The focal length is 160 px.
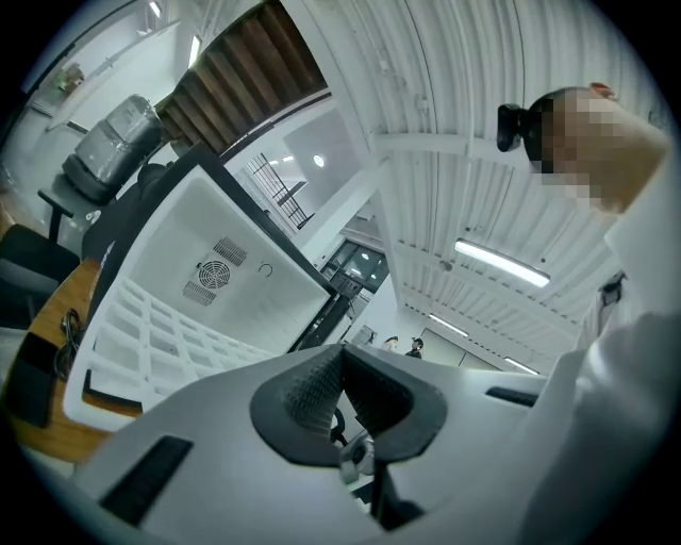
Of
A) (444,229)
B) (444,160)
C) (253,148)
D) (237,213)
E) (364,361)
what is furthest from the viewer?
(444,229)

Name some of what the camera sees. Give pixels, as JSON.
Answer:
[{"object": "shelf", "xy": [161, 324]}]

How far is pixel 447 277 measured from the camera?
2.732 meters

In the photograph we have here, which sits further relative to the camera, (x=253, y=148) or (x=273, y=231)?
(x=253, y=148)

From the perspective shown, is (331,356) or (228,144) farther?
(228,144)

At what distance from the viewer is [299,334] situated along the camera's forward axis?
1.278 feet

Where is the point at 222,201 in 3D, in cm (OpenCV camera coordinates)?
(-15.5, -9.0, 17.3)

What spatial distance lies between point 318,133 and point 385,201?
1.498 meters

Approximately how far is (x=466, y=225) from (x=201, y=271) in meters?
2.384

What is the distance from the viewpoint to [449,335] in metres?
3.701

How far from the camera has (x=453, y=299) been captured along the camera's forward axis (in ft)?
10.237

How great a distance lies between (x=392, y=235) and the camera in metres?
2.598

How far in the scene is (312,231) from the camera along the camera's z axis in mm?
1439

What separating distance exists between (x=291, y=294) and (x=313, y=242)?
3.354ft

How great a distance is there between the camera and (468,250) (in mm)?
1539

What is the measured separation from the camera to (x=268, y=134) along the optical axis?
1003mm

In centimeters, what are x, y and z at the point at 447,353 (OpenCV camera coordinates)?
(291.1, 230.6, 364.8)

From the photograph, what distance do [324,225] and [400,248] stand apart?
6.295 ft
